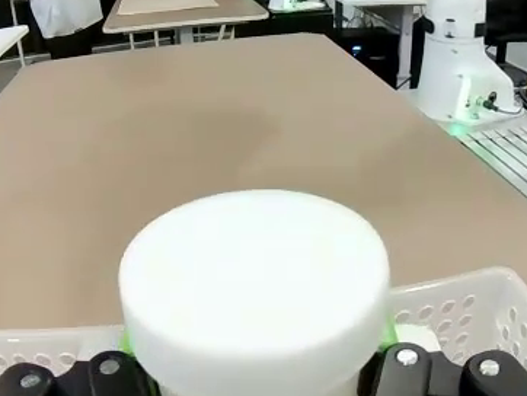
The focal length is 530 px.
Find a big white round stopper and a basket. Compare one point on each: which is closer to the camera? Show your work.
Big white round stopper: pixel (255, 290), depth ~ 9.8 cm
Basket: pixel (478, 312), depth ~ 23.0 cm
Comparison: 9.8 < 23.0
Closer to the camera: big white round stopper
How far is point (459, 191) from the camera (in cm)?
45.4
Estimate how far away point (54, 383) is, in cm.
9.8
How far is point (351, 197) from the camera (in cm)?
45.7
